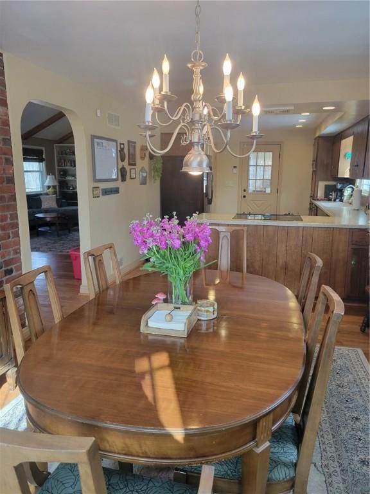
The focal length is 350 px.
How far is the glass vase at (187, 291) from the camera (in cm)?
172.2
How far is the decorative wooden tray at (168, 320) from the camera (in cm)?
156.2
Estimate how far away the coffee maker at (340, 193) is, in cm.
681.2
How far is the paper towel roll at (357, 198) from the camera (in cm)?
512.9
